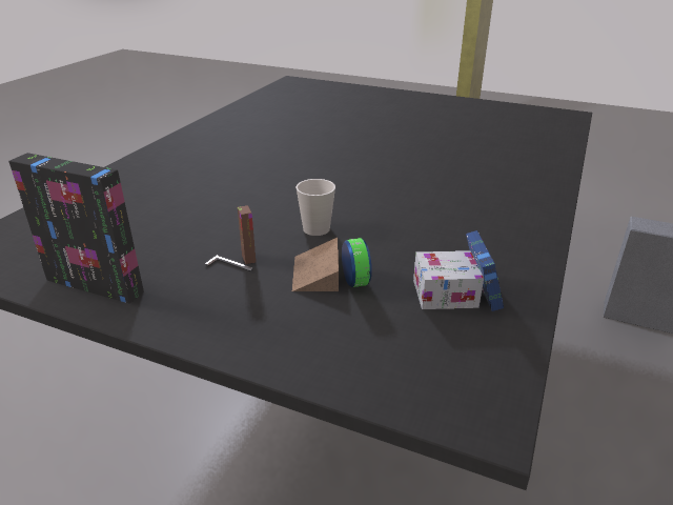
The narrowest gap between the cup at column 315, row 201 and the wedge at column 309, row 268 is 7.8 cm.
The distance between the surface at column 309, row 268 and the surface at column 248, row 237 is 13.0 cm.
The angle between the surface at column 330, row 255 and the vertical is 62°.
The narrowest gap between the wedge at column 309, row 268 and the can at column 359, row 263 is 0.7 cm.
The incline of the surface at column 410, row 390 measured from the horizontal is 0°.
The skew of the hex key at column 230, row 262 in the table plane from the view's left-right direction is 30°.
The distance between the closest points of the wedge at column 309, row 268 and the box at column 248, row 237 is 7.4 cm.
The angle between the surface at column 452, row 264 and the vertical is 90°.
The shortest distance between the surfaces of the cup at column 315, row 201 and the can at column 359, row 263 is 13.5 cm.
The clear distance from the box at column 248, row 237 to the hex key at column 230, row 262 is 0.9 cm.
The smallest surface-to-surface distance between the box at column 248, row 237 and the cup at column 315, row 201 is 12.0 cm.
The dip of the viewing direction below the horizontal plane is 32°.
